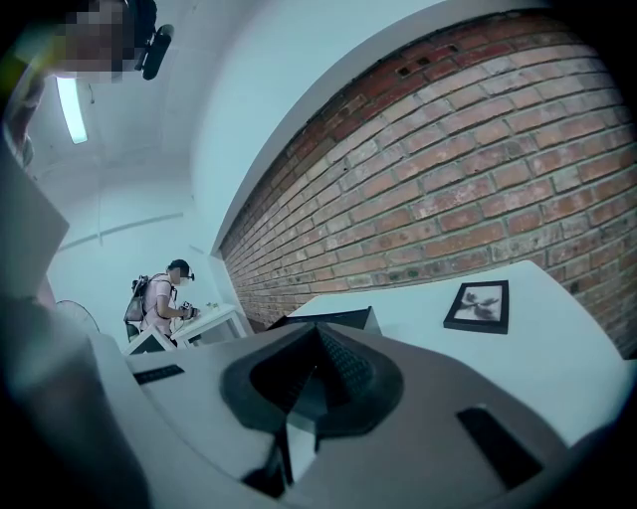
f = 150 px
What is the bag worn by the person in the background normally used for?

A backpack is used for carrying belongings on your back.

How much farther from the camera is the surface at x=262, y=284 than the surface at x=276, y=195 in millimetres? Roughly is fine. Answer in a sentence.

Measured from the camera, the surface at x=262, y=284 sits behind the surface at x=276, y=195 by 399 millimeters.

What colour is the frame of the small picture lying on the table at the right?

Black

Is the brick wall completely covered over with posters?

No, the bricks are bare.

